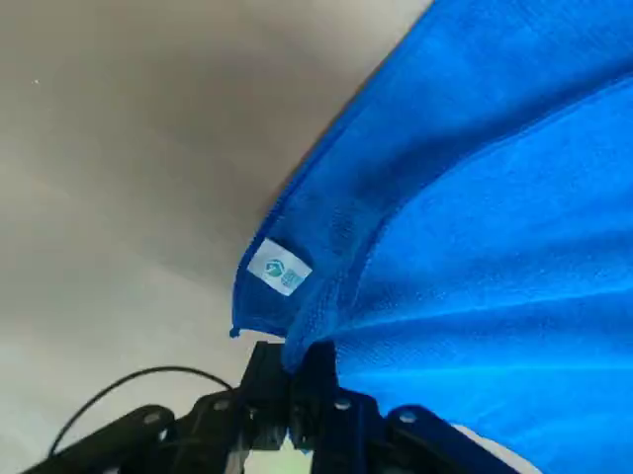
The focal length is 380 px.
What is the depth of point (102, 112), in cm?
17.4
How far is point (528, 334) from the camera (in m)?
0.222
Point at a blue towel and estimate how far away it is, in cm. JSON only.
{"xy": [456, 216], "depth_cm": 19.0}
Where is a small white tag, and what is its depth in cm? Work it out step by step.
Pixel: (273, 264)
Edge pixels: (256, 252), (300, 283)
Span in the image = √((300 - 256)² + (283 - 252)²) = 54 px
Physical span ≈ 3.0 cm
Distance from the camera = focal length × physical span / span in the image = 380 × 3.0 / 54 = 21.1 cm
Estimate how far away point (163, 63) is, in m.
0.162
